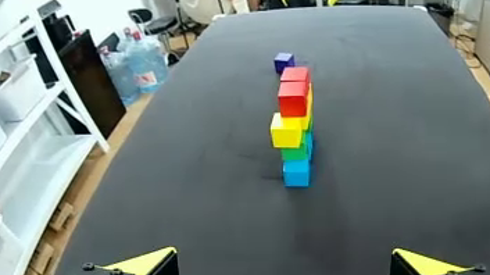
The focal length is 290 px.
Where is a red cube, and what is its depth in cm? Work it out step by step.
Pixel: (294, 90)
Edges: (293, 81), (293, 115)
Size in pixels = 115 - 81 = 34 px
Physical size ≈ 4.1 cm
Distance from the camera = focal length × physical size / size in pixels = 290 × 4.1 / 34 = 35.0 cm
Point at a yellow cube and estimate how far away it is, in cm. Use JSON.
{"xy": [286, 132], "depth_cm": 33.0}
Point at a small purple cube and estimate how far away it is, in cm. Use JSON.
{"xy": [283, 60], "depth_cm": 55.8}
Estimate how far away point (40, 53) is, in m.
1.215
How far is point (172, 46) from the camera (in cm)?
268.5
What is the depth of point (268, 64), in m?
0.616
